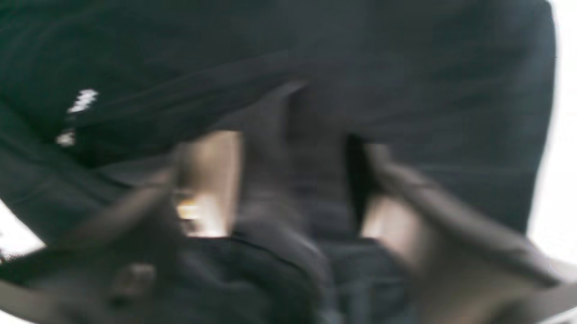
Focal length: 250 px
From the lens, the surface at (331, 71) is about 139mm away.
Seen from the camera, the surface at (406, 122) lies at a depth of 135mm.
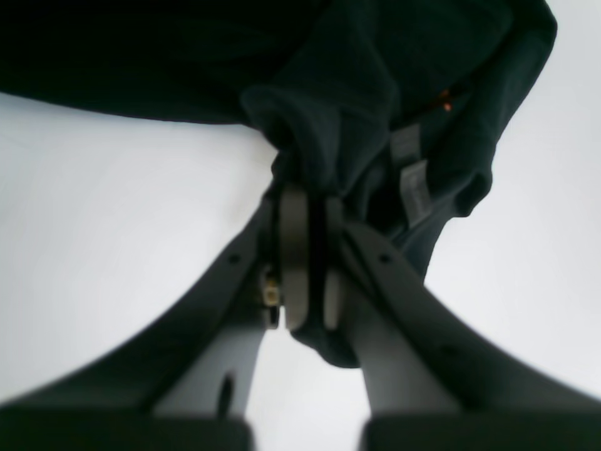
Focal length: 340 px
From the lens, the surface at (223, 128) is about 252mm away.
Seen from the camera, the surface at (518, 389) lies at a depth of 48mm.
